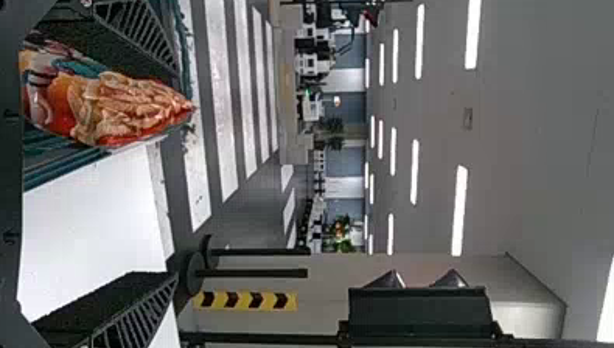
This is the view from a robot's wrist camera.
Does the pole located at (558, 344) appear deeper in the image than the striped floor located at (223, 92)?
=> no
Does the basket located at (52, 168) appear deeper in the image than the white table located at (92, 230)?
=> no
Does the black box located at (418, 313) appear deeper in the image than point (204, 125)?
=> no
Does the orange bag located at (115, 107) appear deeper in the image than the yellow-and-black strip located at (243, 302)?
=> no
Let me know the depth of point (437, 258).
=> about 121.4 inches
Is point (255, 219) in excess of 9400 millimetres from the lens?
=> no
